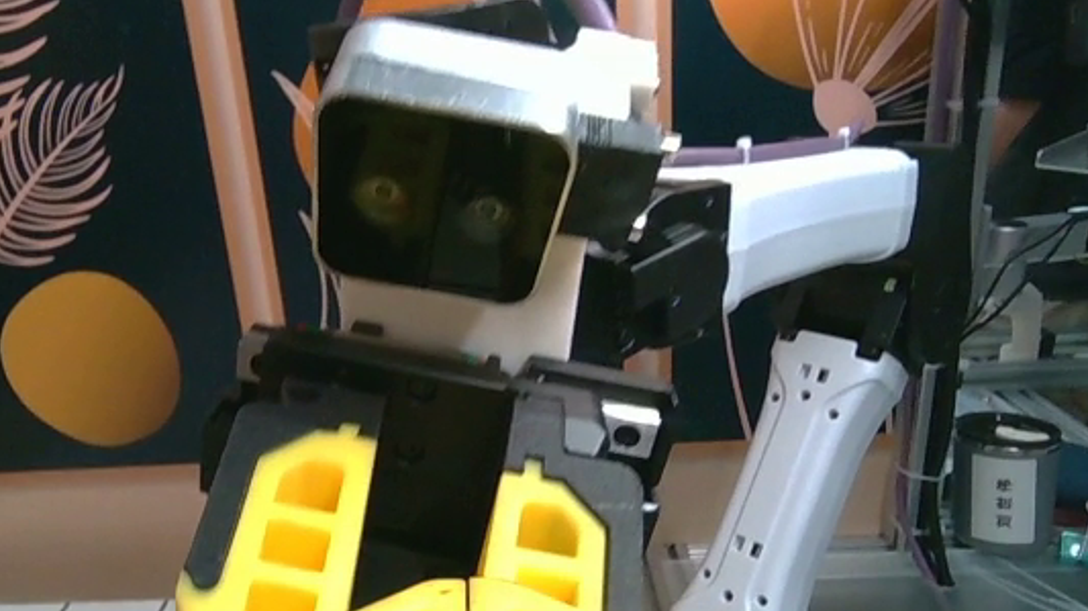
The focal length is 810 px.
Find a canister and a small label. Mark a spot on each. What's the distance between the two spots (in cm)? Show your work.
Canister: pixel (995, 538), depth ≈ 71.4 cm
Small label: pixel (1005, 487), depth ≈ 70.1 cm
Offset in the image plane ≈ 4.8 cm
Depth offset = 71.4 - 70.1 = 1.3 cm
Distance = sqrt(offset in the image plane^2 + depth offset^2) = sqrt(4.8^2 + 1.3^2) = 5.0 cm
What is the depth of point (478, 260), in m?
0.151
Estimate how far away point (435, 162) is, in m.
0.135
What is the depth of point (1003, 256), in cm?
64.4
